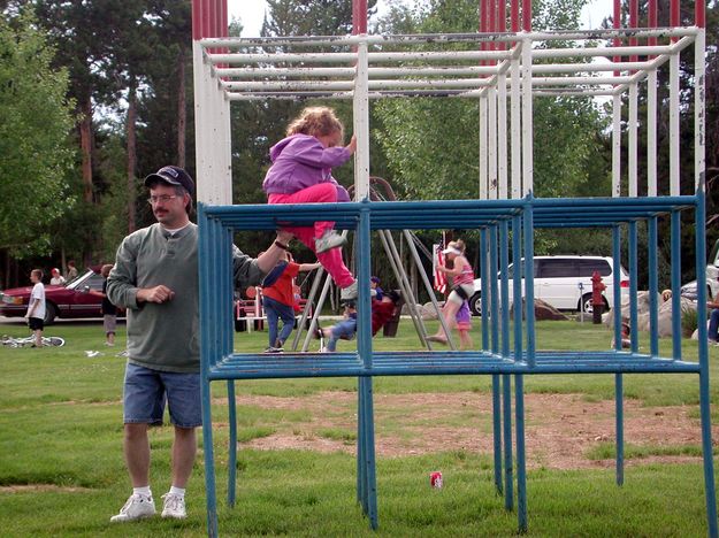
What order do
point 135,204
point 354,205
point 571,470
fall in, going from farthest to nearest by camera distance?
point 135,204
point 571,470
point 354,205

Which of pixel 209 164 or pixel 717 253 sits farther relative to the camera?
pixel 717 253

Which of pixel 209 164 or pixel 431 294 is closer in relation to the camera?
pixel 209 164

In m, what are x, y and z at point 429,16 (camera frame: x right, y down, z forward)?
(2.41, -8.67, 35.03)

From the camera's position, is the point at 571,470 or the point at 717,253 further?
the point at 717,253

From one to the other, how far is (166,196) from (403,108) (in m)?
26.1

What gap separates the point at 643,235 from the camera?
40125mm

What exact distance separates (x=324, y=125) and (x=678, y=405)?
20.2 ft

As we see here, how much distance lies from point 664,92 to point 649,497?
38.8 meters

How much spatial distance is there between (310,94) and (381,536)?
2755mm

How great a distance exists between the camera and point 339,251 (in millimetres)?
5520

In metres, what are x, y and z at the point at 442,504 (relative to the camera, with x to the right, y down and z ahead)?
(0.46, 1.32, 5.70)

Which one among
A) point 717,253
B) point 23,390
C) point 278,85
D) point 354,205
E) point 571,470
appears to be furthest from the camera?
point 717,253

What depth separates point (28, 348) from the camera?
66.4 feet

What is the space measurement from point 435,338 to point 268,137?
4151 cm

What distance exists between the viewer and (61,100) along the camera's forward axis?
31.9 m

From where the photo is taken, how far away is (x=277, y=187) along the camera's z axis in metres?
5.28

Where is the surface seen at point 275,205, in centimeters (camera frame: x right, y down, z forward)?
(-37, -28, 452)

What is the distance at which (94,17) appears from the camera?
4438 cm

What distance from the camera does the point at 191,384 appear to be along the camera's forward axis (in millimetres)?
5395

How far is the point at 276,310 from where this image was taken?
49.9 ft

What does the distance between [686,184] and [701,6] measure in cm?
3656

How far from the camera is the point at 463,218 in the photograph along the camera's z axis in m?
5.36
